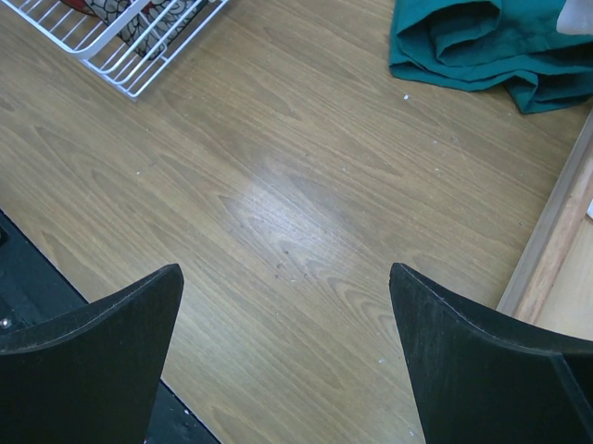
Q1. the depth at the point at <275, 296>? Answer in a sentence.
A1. The distance from the camera to the point at <275, 296> is 37.3 cm.

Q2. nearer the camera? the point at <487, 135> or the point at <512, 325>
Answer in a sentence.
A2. Comparing how far the point at <487, 135> and the point at <512, 325> are from the camera, the nearer is the point at <512, 325>.

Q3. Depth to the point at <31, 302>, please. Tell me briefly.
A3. The depth of the point at <31, 302> is 41.1 cm.

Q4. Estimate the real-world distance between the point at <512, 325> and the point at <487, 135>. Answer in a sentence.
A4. The direct distance between the point at <512, 325> and the point at <487, 135> works out to 36.2 cm.

